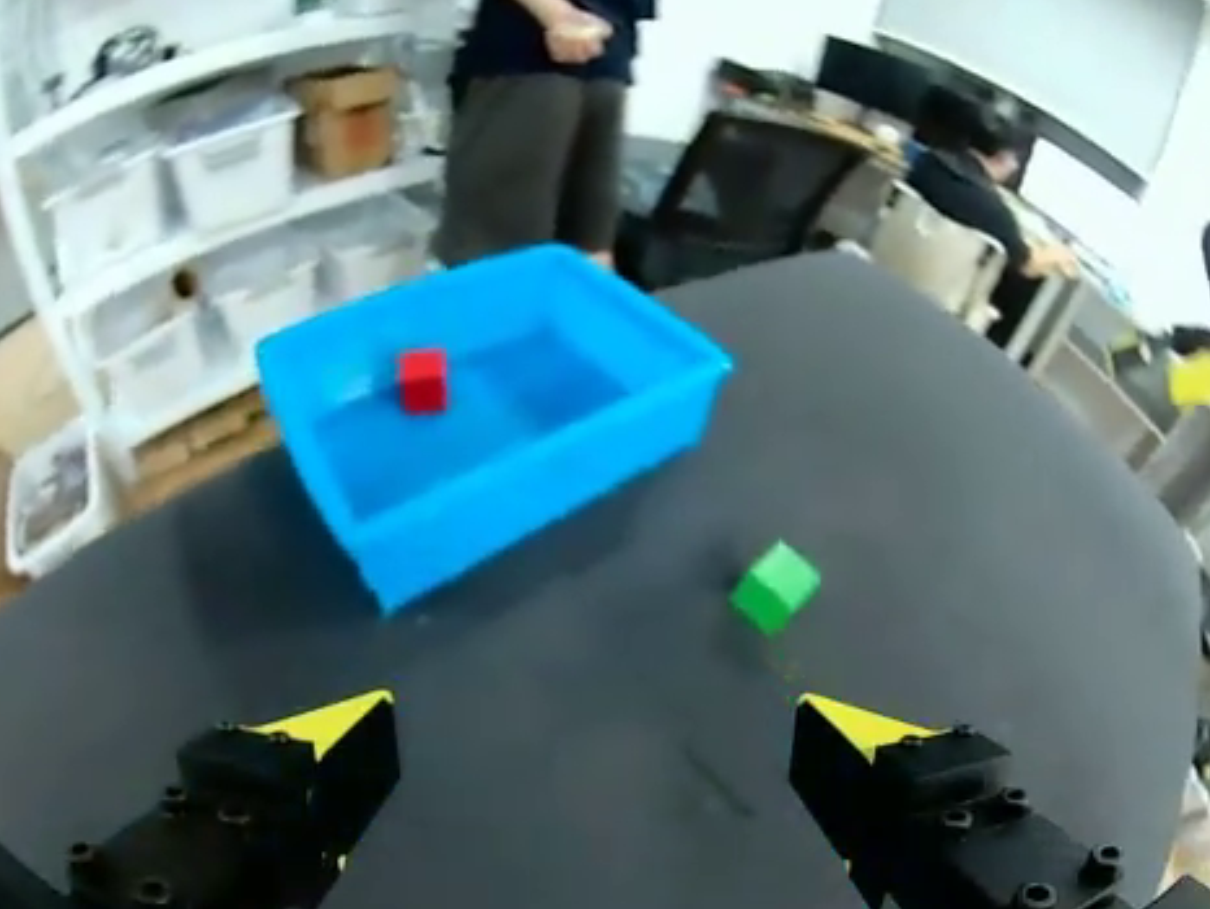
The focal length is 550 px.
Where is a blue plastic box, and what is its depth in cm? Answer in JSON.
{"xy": [580, 383], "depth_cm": 37.4}
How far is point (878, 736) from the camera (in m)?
0.07
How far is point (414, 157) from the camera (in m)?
1.14
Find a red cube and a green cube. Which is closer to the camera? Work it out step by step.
Red cube: pixel (424, 377), depth ≈ 31.5 cm
Green cube: pixel (782, 580), depth ≈ 26.0 cm
Comparison: 26.0 < 31.5
Closer: green cube
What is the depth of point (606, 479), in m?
0.30
